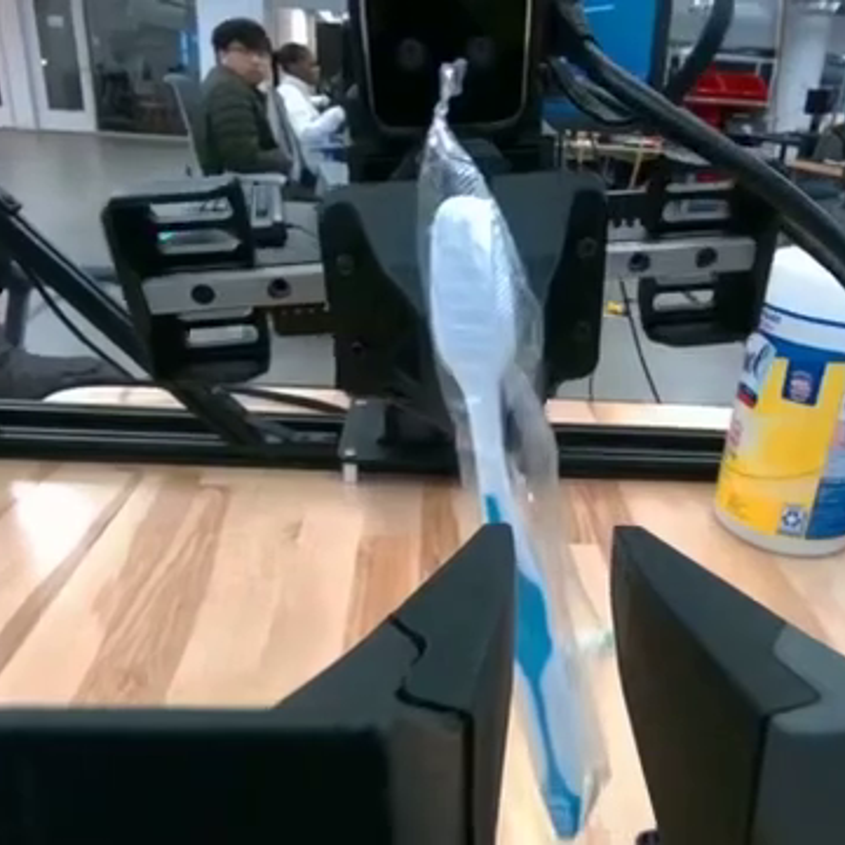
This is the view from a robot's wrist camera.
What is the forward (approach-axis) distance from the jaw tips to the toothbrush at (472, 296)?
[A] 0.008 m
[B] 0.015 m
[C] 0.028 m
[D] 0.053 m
C
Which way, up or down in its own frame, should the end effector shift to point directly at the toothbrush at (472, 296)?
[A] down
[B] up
B
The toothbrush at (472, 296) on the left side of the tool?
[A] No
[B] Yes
B
